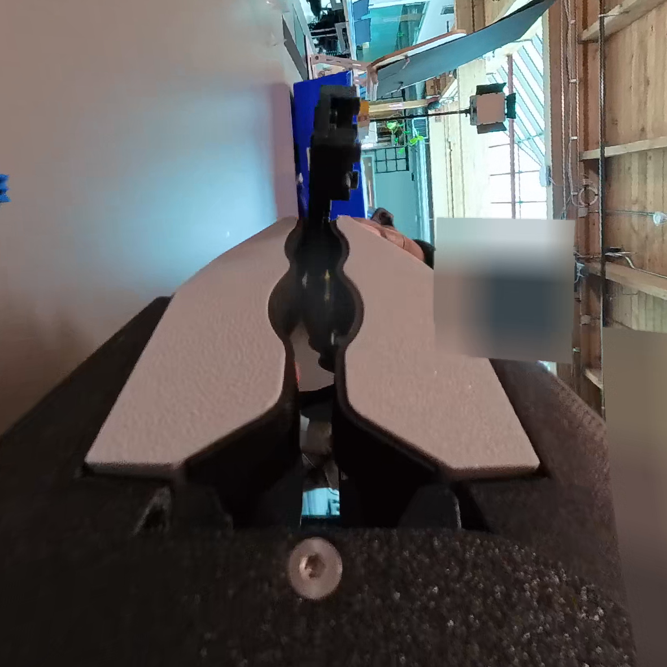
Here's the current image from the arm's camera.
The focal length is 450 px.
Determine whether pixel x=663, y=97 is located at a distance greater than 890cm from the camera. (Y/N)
N
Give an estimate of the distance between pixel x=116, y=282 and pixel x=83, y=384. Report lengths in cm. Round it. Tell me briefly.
Straight line: 12cm.
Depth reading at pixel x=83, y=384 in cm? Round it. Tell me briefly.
About 8cm.
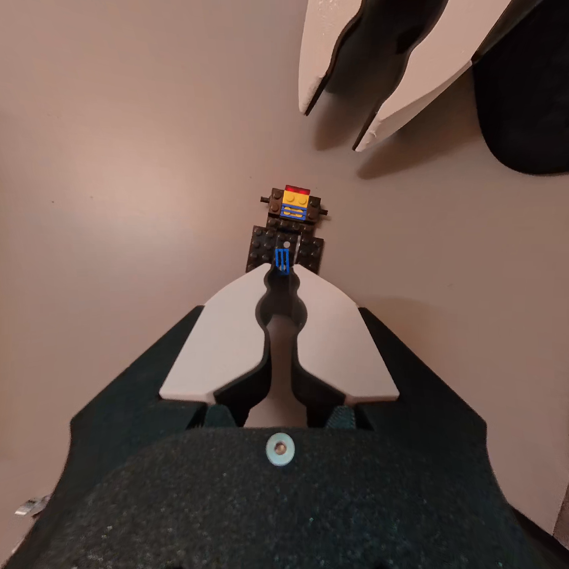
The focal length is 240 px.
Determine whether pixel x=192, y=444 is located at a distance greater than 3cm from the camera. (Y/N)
Y
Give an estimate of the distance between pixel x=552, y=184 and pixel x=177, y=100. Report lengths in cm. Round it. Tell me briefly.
Straight line: 27cm.
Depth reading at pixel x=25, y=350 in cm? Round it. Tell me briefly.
About 16cm.
